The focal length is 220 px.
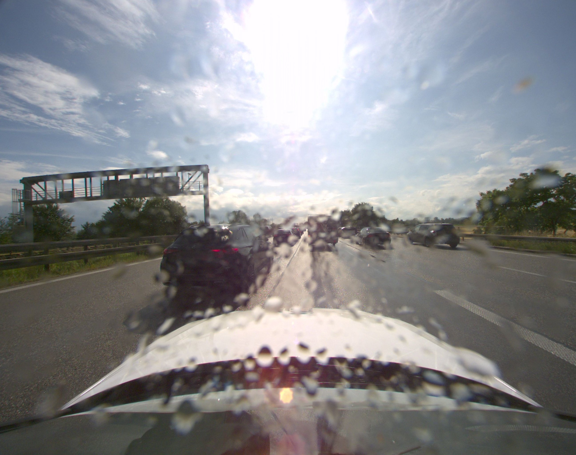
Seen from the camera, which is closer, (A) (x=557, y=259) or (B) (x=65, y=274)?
(B) (x=65, y=274)

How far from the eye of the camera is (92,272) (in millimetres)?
8080

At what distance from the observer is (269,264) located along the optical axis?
25.0 feet

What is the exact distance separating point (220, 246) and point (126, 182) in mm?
25695

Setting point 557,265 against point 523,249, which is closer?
point 557,265

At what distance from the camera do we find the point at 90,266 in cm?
865

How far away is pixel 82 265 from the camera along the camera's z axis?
8580 mm

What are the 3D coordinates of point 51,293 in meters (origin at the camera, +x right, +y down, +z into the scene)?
(-6.00, 1.65, 5.36)

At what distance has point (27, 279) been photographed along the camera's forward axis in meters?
6.63

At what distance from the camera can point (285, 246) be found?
56.3 feet

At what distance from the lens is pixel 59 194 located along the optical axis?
2389 centimetres

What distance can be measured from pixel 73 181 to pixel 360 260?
31.3m

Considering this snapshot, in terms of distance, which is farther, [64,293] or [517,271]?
[517,271]

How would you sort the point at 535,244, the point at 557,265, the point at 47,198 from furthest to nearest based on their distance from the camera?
the point at 47,198 > the point at 535,244 > the point at 557,265

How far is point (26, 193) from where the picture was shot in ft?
76.3

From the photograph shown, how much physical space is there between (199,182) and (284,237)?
1077 centimetres

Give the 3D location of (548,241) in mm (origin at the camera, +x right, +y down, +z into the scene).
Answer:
(13206, 795, 11093)

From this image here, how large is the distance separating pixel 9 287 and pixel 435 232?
19.0 m

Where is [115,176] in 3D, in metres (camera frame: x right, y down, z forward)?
(-19.00, -5.26, 23.23)

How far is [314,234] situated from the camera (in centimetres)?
1521

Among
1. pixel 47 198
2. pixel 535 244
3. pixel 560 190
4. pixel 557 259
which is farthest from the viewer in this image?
pixel 47 198

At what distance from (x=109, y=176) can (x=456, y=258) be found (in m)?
31.0

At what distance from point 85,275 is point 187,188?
1646 cm
